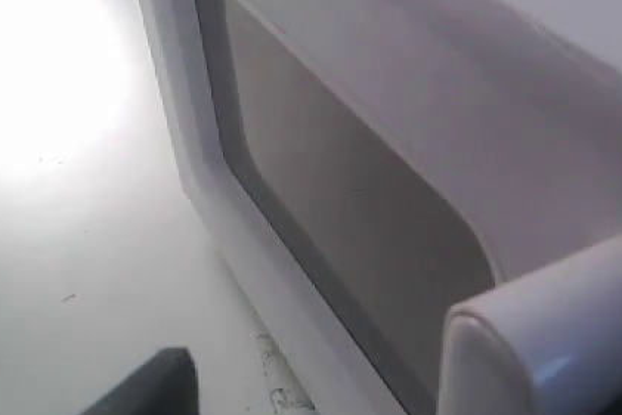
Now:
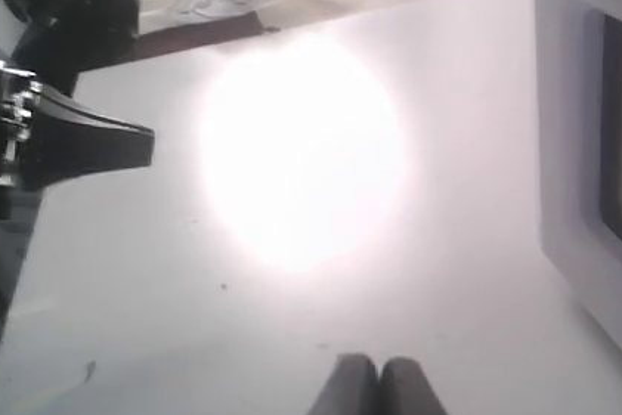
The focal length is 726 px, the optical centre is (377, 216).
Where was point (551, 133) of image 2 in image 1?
[163, 70]
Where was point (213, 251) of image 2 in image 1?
out of view
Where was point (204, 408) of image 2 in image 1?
out of view
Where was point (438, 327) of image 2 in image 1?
[65, 290]
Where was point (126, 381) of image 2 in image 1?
out of view
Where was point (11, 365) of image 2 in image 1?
out of view
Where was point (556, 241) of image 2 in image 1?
[190, 186]
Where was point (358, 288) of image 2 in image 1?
out of view
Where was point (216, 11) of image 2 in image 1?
out of view
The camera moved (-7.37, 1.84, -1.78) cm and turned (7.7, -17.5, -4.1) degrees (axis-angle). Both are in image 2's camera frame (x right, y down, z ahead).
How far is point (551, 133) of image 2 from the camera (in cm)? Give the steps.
Same point in image 1: (163, 70)
Lens distortion: small
With the camera's turn undone = (163, 70) rotated by (-7.7, 17.5, 4.1) degrees = (399, 167)
Shift in x = 399 − 551 = -152 px
Pixels from centre = 399 − 377 = 22 px
Depth = (focal length × move right − pixels from centre × move ahead) / shift = (726 × (-7.37) − 22 × (-1.78)) / (-152) = (-5350.62 − (-39.16)) / (-152) = -5311.46 / (-152) = 34.9 cm
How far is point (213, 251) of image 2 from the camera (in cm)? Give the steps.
Same point in image 1: out of view, so can't triangulate
Estimated depth ≈ 48.9 cm
